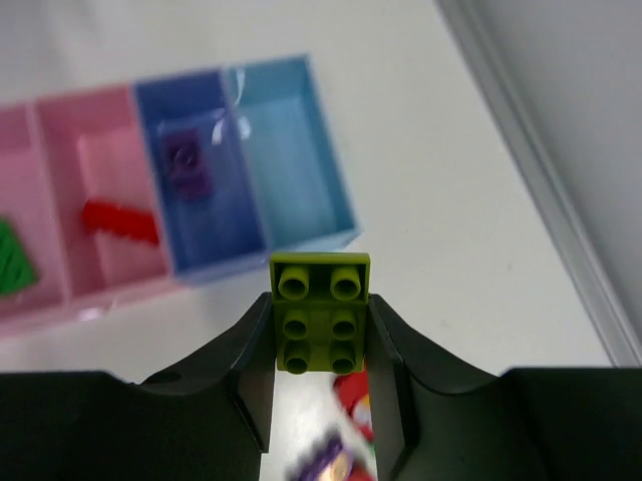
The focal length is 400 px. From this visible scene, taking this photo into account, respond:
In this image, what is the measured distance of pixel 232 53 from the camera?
16.07 inches

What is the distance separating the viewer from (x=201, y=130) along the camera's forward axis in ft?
1.262

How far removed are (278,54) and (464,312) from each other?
33.1 cm

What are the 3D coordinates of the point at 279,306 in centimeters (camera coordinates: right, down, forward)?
(-1.6, 2.0, 13.1)

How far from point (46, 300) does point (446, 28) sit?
499mm

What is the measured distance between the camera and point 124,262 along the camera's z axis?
353mm

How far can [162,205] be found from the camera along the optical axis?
30.4 cm

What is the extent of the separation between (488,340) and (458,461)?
1.224 feet

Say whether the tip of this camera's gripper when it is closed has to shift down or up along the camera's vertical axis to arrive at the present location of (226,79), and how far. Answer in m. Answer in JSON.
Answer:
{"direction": "up", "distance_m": 0.159}

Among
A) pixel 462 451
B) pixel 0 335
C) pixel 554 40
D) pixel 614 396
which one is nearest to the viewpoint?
pixel 614 396

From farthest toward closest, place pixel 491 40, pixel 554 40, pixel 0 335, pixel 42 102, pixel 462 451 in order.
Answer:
pixel 491 40
pixel 554 40
pixel 0 335
pixel 42 102
pixel 462 451

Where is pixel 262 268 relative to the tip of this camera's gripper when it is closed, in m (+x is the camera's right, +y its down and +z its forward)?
(-0.059, 0.000, 0.223)

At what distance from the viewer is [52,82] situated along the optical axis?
1.228 feet

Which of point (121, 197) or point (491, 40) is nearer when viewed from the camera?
point (121, 197)

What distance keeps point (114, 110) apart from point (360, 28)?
272 mm

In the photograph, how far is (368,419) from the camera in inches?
13.09

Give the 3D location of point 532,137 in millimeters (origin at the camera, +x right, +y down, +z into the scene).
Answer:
(231, -122, 444)

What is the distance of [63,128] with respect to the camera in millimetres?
341

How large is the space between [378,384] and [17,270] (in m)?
0.354

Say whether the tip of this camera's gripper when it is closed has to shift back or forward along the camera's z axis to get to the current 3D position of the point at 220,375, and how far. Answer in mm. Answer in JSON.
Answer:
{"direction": "back", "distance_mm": 75}

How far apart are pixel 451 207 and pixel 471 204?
23 millimetres

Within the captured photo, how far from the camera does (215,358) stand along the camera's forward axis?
8.6 centimetres

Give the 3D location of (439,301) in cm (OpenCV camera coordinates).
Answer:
(11.1, 5.6, 39.3)

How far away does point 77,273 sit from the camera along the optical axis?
299 mm

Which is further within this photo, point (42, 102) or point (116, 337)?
point (116, 337)

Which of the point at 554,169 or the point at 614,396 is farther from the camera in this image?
the point at 554,169

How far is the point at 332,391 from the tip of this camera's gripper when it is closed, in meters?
0.241
